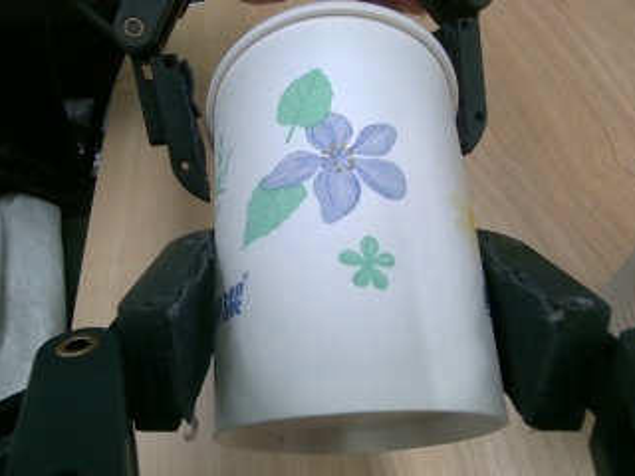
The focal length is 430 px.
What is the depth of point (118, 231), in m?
0.261
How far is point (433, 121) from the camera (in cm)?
8.9
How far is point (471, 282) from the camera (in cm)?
7.9
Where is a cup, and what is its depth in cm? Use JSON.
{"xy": [344, 246], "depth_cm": 7.3}
